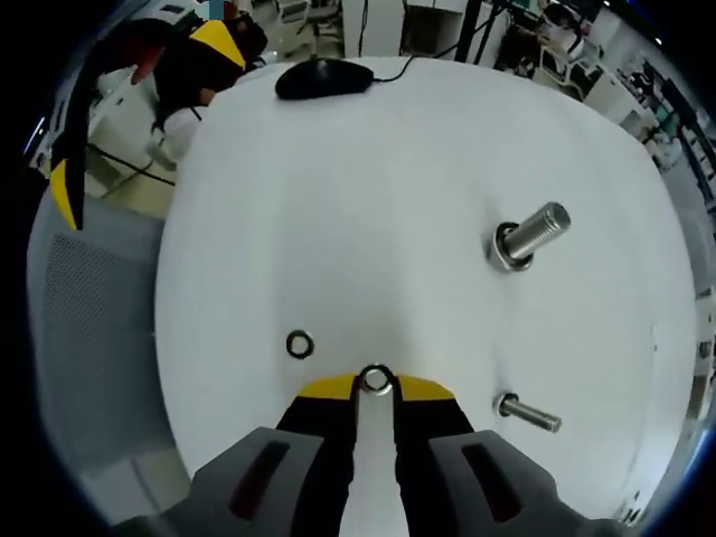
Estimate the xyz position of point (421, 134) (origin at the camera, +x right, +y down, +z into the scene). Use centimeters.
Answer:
(4.9, -12.4, 18.4)

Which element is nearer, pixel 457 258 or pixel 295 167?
pixel 457 258

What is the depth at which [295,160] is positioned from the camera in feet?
0.58

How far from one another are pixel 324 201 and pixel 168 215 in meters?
0.17

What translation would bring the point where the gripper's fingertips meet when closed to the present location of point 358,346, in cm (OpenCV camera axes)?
(-0.9, -1.7, 1.5)

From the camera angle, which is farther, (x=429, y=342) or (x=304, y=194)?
(x=304, y=194)

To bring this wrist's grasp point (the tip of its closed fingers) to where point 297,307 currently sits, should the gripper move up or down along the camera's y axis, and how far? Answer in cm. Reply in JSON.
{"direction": "up", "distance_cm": 4.0}

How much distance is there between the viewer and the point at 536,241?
0.358 feet

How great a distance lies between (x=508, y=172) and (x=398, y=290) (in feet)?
0.49

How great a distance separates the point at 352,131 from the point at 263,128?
0.10 m

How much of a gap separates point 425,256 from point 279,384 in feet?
0.42

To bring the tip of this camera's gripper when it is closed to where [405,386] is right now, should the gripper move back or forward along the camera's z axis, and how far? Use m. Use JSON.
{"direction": "back", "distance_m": 0.033}

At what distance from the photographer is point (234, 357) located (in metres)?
0.14

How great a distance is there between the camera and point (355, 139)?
18.2cm

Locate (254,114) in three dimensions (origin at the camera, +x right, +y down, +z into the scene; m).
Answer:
(-0.124, -0.176, 0.199)

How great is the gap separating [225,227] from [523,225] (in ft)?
0.69

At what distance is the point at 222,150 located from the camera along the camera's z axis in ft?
0.61

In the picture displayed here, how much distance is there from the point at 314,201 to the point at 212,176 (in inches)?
4.62

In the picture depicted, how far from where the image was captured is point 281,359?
5.47 inches

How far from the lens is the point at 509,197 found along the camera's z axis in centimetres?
16.7

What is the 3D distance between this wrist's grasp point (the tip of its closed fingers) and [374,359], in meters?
0.02

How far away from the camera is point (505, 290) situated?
5.82 inches

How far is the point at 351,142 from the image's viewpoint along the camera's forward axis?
0.593 feet

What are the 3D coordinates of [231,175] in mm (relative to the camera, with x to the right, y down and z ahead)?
(-123, -89, 177)
